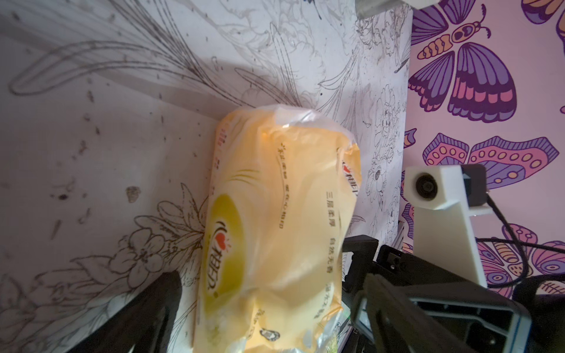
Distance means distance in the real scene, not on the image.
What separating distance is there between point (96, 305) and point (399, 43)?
43.8 centimetres

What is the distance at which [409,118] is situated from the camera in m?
0.44

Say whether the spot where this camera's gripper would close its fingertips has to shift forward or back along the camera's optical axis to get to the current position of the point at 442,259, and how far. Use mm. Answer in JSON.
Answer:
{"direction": "forward", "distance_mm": 52}

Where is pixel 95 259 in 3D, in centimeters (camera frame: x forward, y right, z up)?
(7.4, -6.7, -3.1)

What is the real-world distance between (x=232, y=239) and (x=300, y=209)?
0.100 ft

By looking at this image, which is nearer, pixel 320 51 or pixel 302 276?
pixel 302 276

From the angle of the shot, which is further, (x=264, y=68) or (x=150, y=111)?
(x=264, y=68)

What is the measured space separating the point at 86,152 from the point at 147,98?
28mm

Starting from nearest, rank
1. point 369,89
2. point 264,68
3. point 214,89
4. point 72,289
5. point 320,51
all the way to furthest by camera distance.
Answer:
point 72,289
point 214,89
point 264,68
point 320,51
point 369,89

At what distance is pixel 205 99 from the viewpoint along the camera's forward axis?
0.10 m

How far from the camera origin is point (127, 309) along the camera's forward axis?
0.226ft

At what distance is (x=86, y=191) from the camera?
70mm

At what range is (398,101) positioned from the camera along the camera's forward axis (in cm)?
35.2

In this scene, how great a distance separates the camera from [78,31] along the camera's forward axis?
65mm

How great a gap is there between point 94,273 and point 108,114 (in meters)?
0.06

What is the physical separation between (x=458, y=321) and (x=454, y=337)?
0.08 m

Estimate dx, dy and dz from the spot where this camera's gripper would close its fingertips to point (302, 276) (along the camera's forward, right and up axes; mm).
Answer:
(-10, 12, 9)

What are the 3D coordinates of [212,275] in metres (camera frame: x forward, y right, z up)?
(0.080, -0.025, -0.039)

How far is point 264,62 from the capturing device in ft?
0.40

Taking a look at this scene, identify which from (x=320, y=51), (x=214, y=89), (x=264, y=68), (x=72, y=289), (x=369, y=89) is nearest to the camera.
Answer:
(x=72, y=289)

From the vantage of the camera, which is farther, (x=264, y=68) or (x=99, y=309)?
(x=264, y=68)

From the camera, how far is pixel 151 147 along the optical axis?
0.274ft

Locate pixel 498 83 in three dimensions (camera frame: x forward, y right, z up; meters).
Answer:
(0.340, 0.386, 0.145)

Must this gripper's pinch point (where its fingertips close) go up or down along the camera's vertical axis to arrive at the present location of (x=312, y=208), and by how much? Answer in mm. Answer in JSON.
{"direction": "up", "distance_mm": 35}

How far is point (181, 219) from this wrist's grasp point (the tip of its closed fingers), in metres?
0.05

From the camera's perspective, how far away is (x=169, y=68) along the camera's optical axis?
85mm

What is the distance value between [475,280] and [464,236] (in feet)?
0.09
